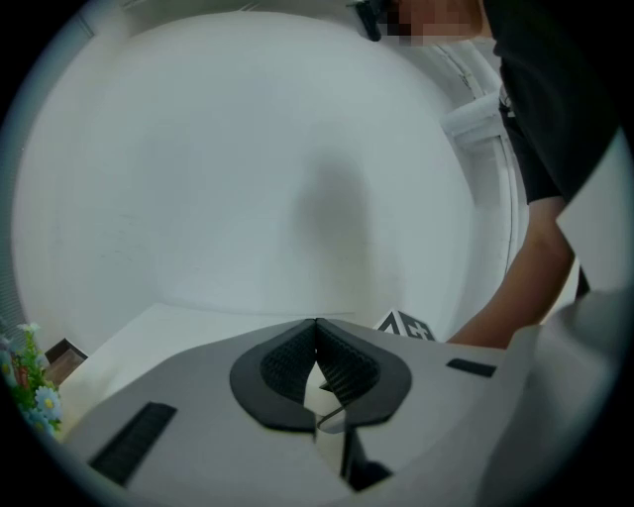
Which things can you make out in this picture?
I can see a gripper with dark jaws, a person's arm, some flowers with green leaves, a black-and-white patterned marker and a pale wall.

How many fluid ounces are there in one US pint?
There are 16 US fluid ounces in one US pint.

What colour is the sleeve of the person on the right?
The person's sleeve is black.

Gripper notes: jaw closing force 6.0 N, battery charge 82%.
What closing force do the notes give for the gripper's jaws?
The notes give a jaw closing force of 6.0 N.

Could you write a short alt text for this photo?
Fisheye view over a gripper's dark jaws facing a plain pale wall, with a person at the right and flowers at the lower left.

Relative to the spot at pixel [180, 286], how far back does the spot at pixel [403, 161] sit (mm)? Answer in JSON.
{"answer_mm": 189}

